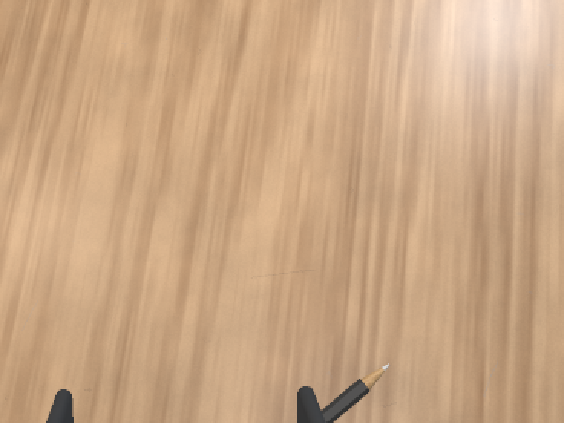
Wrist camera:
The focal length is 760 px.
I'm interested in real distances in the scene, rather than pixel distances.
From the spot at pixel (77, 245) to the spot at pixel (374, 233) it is 6.0 inches.
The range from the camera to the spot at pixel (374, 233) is 15.0 inches.
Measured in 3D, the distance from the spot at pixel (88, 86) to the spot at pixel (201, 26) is 2.8 inches.
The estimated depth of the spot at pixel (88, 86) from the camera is 16.2 inches.
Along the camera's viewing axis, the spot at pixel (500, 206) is 15.0 inches out.
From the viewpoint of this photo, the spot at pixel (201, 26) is 16.4 inches away.
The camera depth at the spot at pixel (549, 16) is 16.0 inches.
